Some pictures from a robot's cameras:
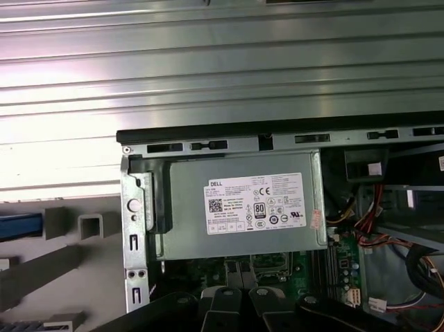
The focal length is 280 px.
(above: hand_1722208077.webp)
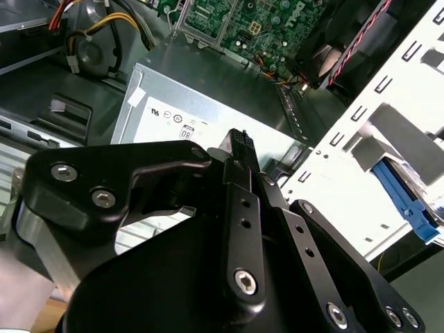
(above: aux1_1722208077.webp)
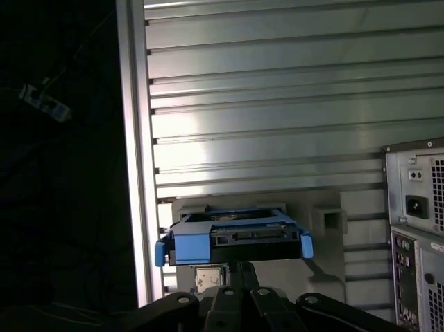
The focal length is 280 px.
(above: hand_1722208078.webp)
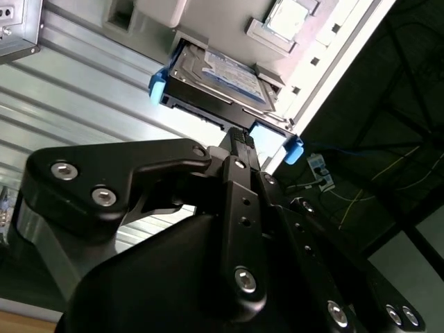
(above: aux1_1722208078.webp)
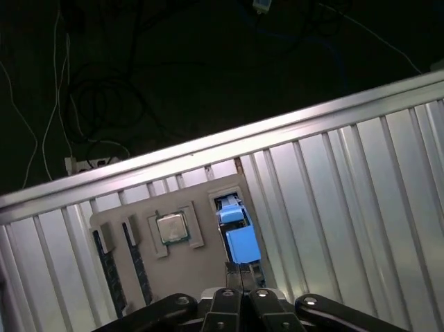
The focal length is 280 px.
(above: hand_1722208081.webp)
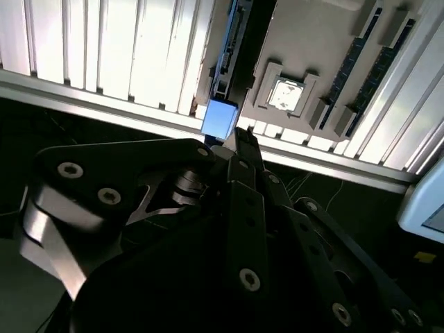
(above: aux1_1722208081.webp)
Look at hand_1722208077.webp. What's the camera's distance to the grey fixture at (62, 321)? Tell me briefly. About 33.5 cm from the camera.
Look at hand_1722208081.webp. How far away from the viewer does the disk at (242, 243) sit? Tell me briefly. 20.3 cm.
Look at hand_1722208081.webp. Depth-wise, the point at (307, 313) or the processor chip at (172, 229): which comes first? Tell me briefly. The point at (307, 313) is closest.
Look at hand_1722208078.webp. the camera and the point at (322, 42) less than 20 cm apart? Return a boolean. false
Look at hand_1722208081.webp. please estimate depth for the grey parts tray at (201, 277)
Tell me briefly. That's 35.5 cm.
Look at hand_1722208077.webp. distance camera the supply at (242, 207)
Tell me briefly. 21.4 cm, roughly.
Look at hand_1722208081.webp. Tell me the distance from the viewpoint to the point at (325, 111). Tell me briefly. 35.6 cm, roughly.
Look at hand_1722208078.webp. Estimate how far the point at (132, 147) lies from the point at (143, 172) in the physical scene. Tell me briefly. Looks like 3.6 cm.
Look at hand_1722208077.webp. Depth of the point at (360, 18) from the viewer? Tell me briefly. Roughly 38.7 cm from the viewpoint.
